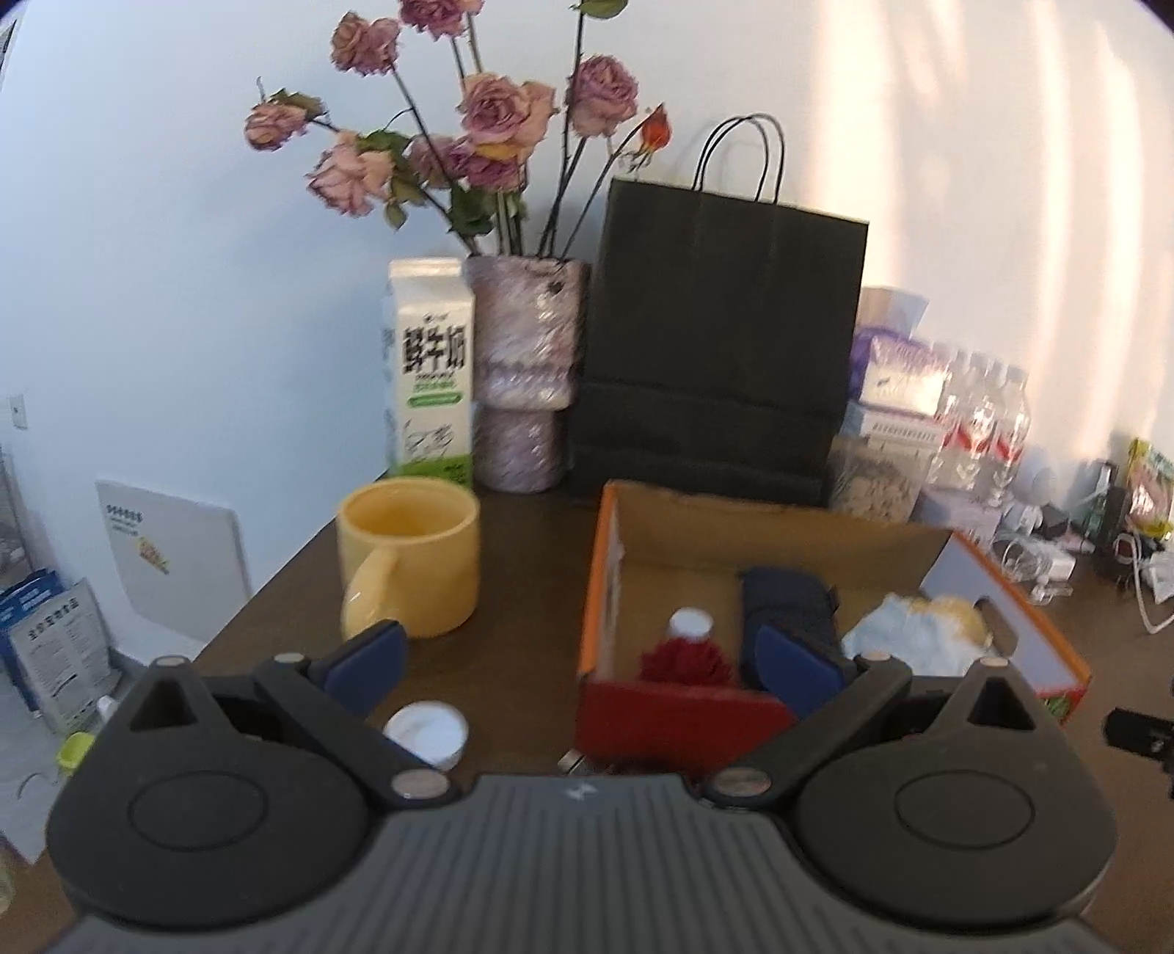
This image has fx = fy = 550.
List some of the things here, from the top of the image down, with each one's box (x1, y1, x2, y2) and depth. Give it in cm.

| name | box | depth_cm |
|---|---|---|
| pink dried rose | [571, 55, 638, 138] | 35.2 |
| pink dried rose | [459, 73, 557, 165] | 34.9 |
| pink dried rose | [244, 103, 307, 151] | 37.4 |
| black paper bag | [571, 114, 867, 503] | 49.4 |
| pink dried rose | [307, 131, 393, 216] | 35.6 |
| pink dried rose | [404, 135, 460, 188] | 45.2 |
| pink dried rose | [449, 137, 522, 193] | 38.4 |
| flower vase | [465, 255, 588, 493] | 49.3 |
| milk carton | [384, 258, 473, 486] | 46.1 |
| purple tissue pack | [850, 327, 948, 417] | 45.7 |
| clear plastic water bottle | [926, 345, 970, 486] | 55.8 |
| clear plastic water bottle | [952, 353, 999, 493] | 55.0 |
| clear plastic water bottle | [988, 367, 1031, 506] | 54.4 |
| yellow mug | [336, 477, 480, 638] | 31.4 |
| red cardboard box | [575, 481, 1090, 774] | 45.7 |
| white round lid | [668, 607, 713, 641] | 37.5 |
| white round lid | [383, 701, 468, 771] | 25.5 |

